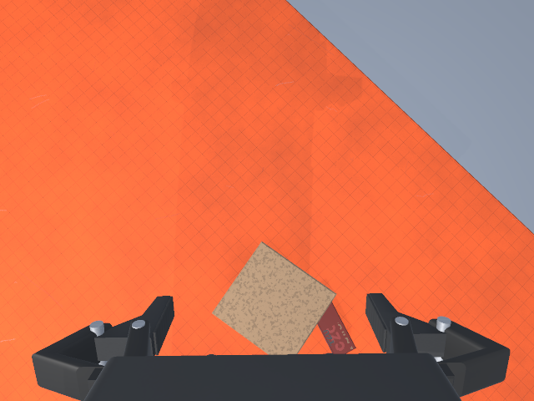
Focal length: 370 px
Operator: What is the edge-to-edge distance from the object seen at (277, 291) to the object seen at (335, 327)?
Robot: 13 mm.
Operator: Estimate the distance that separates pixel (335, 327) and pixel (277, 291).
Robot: 147 mm.
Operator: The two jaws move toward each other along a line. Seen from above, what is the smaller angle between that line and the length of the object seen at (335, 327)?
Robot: 63°.
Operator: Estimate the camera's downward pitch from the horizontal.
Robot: 82°.
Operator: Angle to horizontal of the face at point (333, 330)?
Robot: 0°.
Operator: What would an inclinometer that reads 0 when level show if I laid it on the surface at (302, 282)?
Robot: 0°.
